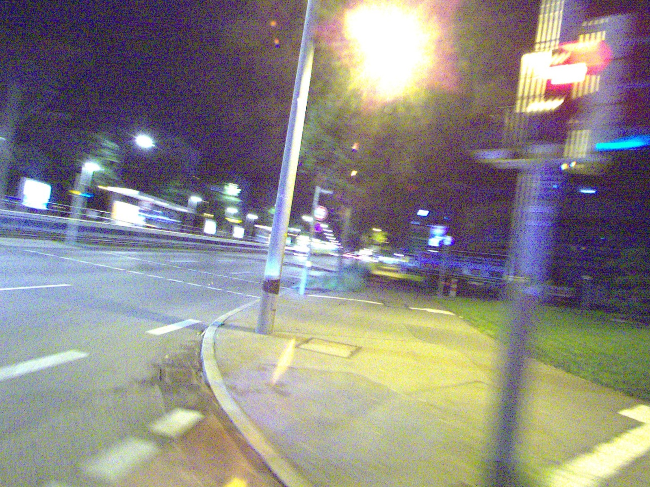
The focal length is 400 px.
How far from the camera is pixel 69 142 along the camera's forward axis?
130 feet

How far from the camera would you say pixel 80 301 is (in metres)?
7.63

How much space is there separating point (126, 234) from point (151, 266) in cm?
2189

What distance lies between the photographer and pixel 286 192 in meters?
6.99

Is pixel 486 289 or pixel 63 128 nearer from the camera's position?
pixel 486 289

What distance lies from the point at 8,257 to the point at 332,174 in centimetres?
1361

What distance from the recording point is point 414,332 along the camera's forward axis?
8807mm

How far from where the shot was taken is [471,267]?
3198cm

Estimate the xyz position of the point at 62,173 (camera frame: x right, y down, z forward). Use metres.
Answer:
(-28.62, -7.32, 43.27)

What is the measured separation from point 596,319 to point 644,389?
28.8ft

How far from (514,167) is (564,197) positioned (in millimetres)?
364

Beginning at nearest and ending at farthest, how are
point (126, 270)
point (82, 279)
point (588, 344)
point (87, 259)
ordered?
point (588, 344) < point (82, 279) < point (126, 270) < point (87, 259)

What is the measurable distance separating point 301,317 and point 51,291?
517cm

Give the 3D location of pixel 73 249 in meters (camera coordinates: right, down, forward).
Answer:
(-10.64, 0.27, 16.73)

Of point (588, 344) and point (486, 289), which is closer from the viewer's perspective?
point (588, 344)

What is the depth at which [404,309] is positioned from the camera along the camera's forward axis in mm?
13240

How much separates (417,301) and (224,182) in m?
64.6

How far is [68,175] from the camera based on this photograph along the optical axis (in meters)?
41.3

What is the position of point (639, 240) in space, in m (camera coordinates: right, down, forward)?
(41.98, -0.35, 54.47)

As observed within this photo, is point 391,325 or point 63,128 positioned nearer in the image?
point 391,325

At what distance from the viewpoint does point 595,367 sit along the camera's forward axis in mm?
7089

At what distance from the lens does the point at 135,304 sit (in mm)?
8216

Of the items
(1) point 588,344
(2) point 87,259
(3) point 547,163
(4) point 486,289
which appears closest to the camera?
(3) point 547,163
